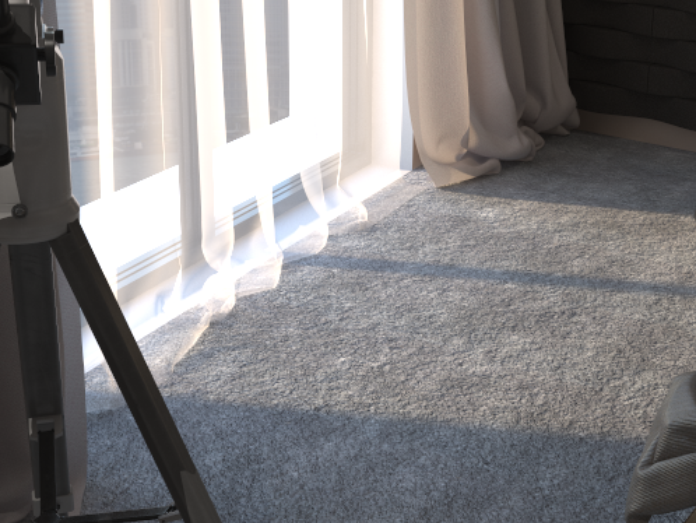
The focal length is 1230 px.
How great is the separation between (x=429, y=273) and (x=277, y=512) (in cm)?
109

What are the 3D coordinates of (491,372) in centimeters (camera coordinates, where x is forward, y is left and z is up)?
(262, -30, -24)

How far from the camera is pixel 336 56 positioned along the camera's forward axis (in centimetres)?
319

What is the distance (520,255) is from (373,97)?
66 cm

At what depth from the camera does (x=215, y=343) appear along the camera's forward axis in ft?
9.11

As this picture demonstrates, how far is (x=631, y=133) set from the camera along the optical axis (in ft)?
14.0

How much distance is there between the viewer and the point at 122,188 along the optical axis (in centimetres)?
261

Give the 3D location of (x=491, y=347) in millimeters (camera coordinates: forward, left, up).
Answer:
(2727, -313, -191)

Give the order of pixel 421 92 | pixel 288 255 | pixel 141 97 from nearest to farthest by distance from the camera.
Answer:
pixel 141 97 < pixel 288 255 < pixel 421 92

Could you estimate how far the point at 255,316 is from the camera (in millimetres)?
2900

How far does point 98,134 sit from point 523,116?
2018mm

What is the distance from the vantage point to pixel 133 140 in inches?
102

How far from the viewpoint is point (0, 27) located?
0.86 m

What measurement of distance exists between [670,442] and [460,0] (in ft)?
6.69

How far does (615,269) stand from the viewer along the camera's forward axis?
10.3 ft

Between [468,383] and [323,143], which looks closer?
[468,383]

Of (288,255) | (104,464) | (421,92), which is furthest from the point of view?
(421,92)

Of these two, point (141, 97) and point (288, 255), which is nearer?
point (141, 97)

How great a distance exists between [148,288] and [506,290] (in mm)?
846

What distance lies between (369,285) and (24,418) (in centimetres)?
118

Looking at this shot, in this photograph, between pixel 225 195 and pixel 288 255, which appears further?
pixel 288 255

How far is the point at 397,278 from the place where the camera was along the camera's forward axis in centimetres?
310

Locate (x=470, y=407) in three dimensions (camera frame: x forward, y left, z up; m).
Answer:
(2.48, -0.24, -0.29)
